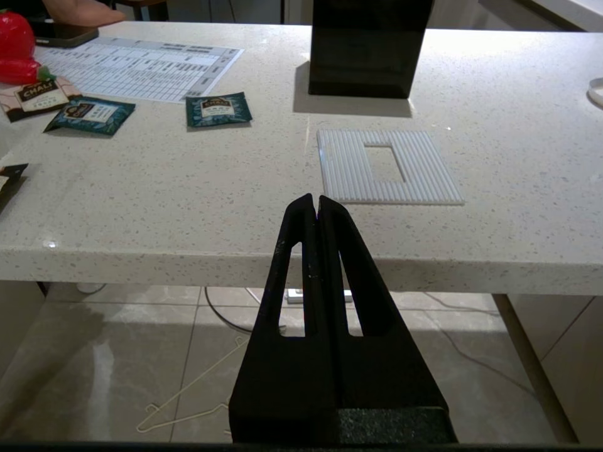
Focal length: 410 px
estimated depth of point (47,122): 46 cm
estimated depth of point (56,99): 49 cm
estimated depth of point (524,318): 132 cm
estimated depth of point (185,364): 125 cm
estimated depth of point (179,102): 51 cm
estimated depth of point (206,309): 139 cm
